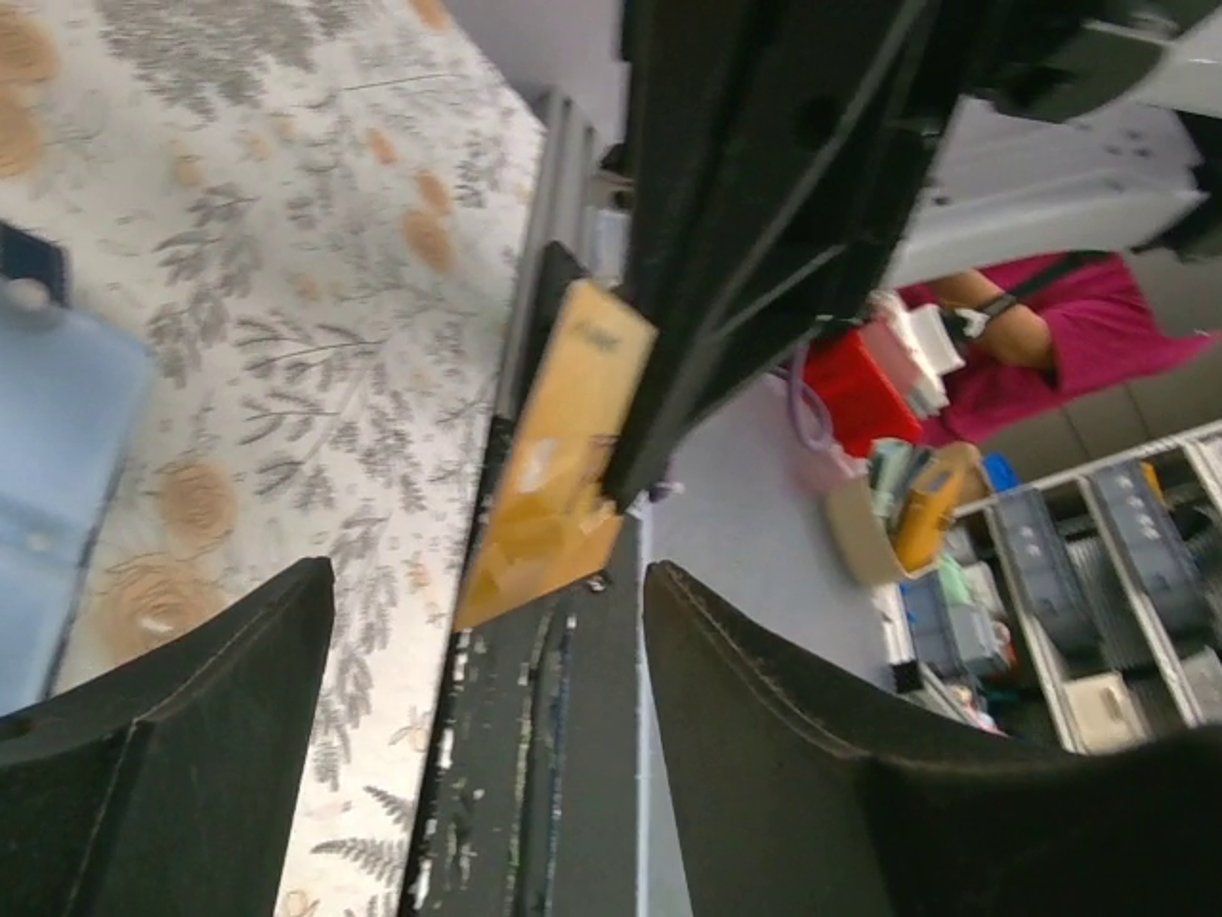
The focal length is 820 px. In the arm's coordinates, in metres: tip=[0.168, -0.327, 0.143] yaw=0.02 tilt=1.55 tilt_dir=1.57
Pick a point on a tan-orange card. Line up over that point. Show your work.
Tan-orange card: pixel (554, 520)
Spot straight below the gripper: (489, 570)
Gap right in the picture ≈ 0.001 m
Gap up in the picture ≈ 0.005 m
Picture right, in the arm's axes = (cos(yaw), sin(yaw)) = (cos(0.02), sin(0.02)) = (1.000, 0.020)
Picture up, in the arm's axes = (-sin(yaw), cos(yaw)) = (-0.020, 1.000)
Move = gap right × picture right + gap up × picture up = 0.001 × (1.000, 0.020) + 0.005 × (-0.020, 1.000) = (0.001, 0.005) m
Target = tip + move = (0.168, -0.327) + (0.001, 0.005) = (0.169, -0.322) m
Distance to move = √(0.001² + 0.005²) = 0.005 m
Lined up before the move (within 0.02 m)? 0.005 < 0.02, so yes
